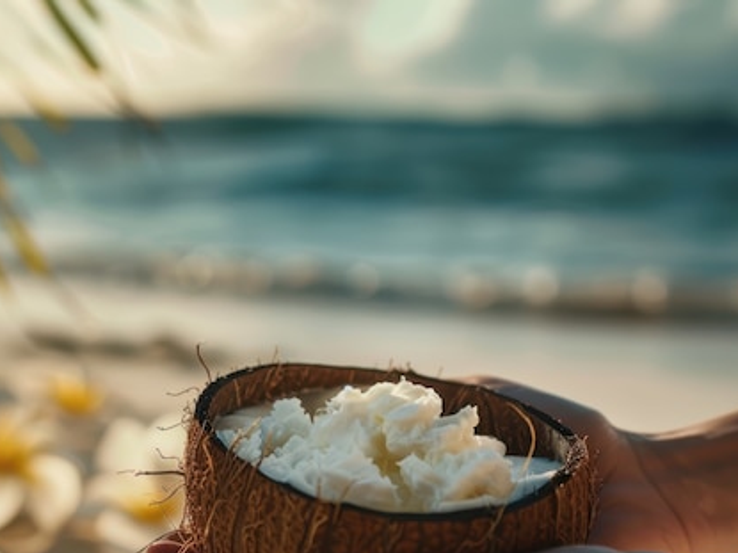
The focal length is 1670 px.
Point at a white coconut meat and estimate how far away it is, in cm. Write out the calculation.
Position in the image: (383, 450)
Opposite edges: (216, 425), (553, 472)
Size in pixels = √((553 - 216)² + (472 - 425)²) = 340 px
True size ≈ 9.7 cm
Distance = focal length · true size / size in pixels = 1670 · 9.7 / 340 = 47.6 cm
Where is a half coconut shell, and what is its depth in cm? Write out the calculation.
Position in the image: (360, 537)
Opposite edges: (185, 502), (594, 498)
Size in pixels = √((594 - 185)² + (502 - 498)²) = 409 px
True size ≈ 11.4 cm
Distance = focal length · true size / size in pixels = 1670 · 11.4 / 409 = 46.5 cm
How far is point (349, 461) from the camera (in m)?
0.462
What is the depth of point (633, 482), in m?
0.601
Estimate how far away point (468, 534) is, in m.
0.450
